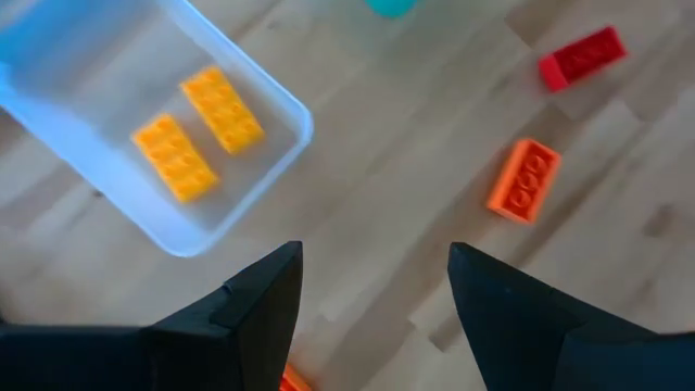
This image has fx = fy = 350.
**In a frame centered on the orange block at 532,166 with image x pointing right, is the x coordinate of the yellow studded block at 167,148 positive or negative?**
Negative.

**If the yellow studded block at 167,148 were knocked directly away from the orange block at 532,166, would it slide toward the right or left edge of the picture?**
Left.

